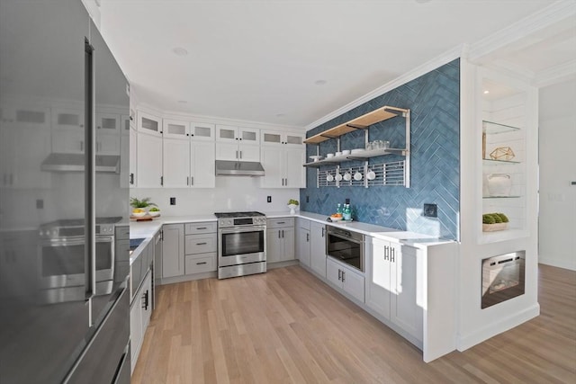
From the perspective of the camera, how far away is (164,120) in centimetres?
402

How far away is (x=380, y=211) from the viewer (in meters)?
3.23

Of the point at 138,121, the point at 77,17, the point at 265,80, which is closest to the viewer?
the point at 77,17

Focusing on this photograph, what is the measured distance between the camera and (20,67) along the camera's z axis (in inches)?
16.0

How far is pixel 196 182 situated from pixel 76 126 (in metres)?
3.78

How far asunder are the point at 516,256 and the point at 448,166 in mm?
1275

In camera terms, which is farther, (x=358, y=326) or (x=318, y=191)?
(x=318, y=191)

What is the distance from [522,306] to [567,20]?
2.63 metres

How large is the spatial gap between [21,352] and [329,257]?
3.37m

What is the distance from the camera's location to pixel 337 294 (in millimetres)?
3328

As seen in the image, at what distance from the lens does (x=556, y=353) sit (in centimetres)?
210

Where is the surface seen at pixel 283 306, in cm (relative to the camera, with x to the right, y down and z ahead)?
(-6, 140, 301)

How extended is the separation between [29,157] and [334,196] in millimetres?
3997

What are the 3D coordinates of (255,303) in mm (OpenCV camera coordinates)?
(-410, 1393, 3070)

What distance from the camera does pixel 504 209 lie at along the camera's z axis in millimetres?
2727

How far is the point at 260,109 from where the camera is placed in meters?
3.89

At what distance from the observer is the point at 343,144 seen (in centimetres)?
400

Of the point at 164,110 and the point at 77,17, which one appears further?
the point at 164,110

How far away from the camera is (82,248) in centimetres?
63

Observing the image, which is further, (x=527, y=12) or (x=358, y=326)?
(x=358, y=326)

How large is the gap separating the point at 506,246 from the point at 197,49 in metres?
3.58

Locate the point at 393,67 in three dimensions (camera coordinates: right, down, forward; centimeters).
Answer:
(112, -131, 260)

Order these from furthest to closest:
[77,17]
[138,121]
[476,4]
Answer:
1. [138,121]
2. [476,4]
3. [77,17]
